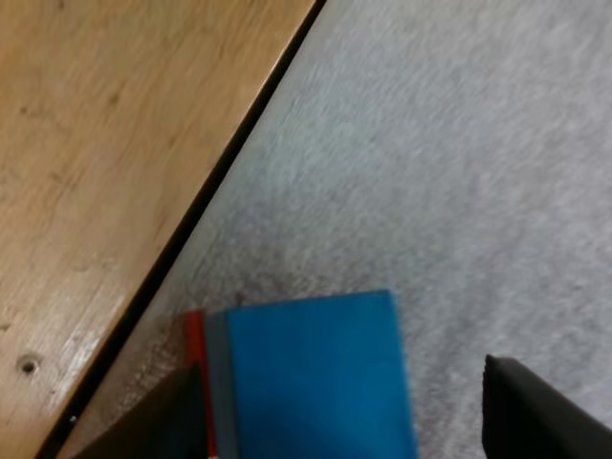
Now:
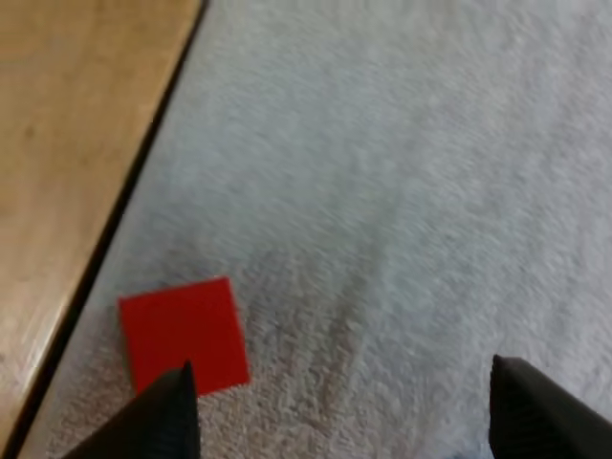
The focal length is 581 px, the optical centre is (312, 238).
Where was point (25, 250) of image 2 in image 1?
[90, 233]
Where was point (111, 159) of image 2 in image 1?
[202, 142]
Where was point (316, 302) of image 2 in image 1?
[413, 344]
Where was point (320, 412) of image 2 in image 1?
out of view
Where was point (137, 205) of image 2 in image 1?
[223, 199]
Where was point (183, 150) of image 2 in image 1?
[283, 144]
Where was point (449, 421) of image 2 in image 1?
out of view
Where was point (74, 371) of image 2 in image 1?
[124, 386]
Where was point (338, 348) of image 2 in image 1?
[435, 402]
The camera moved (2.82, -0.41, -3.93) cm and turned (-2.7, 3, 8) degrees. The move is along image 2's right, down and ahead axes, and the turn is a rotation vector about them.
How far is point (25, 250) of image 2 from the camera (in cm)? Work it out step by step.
In image 1: (90, 233)
Lens distortion: small
Without the rotation = (90, 233) rotated by (2.7, -3, -8) degrees = (54, 239)
Disparity in x = 54 - 25 = 29 px
Pixels from centre = 54 - 312 = -258 px
Depth = (focal length · move right - pixels from centre · move ahead) / disparity = (581 · 2.82 - (-258) · (-3.93)) / 29 = (1638.42 - 1013.94) / 29 = 624.48 / 29 = 21.5 cm
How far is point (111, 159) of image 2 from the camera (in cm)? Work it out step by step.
In image 1: (202, 142)
Lens distortion: small
Without the rotation = (202, 142) rotated by (2.7, -3, -8) degrees = (155, 131)
Disparity in x = 155 - 111 = 44 px
Pixels from centre = 155 - 312 = -157 px
Depth = (focal length · move right - pixels from centre · move ahead) / disparity = (581 · 2.82 - (-157) · (-3.93)) / 44 = (1638.42 - 617.01) / 44 = 1021.41 / 44 = 23.2 cm
